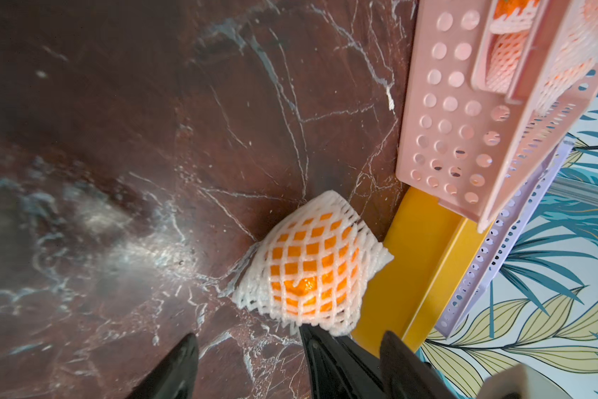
> In a right-to-left scan of the image, is the yellow-lidded toolbox seen at 432,241 met before or after the midpoint?
Before
> If the goal is to get the pink basket seen at 477,141 nearer the photo's vertical midline, should I tap its left or right side?
Right
